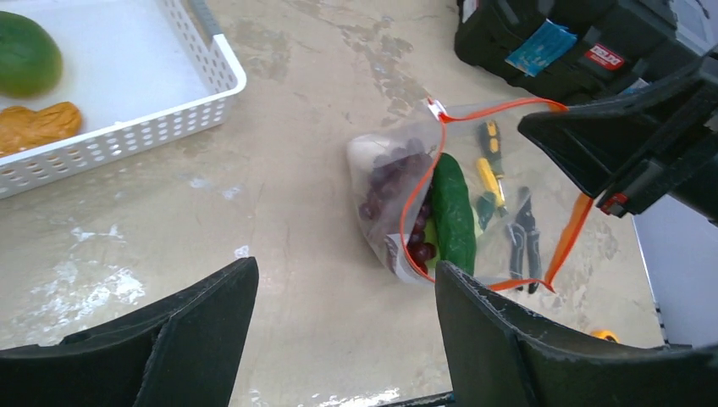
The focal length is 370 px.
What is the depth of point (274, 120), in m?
0.460
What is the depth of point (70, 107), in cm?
35.0
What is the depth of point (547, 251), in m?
0.610
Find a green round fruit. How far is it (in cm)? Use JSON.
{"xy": [30, 57], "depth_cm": 31.8}
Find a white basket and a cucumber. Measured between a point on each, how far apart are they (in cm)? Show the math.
White basket: pixel (153, 85), depth ~ 40.5 cm
Cucumber: pixel (452, 209), depth ~ 38.1 cm
Difference in the image plane ~ 35.5 cm
Depth difference = 40.5 - 38.1 = 2.4 cm
Distance = sqrt(difference in the image plane**2 + depth difference**2) = sqrt(35.5**2 + 2.4**2) = 35.6 cm
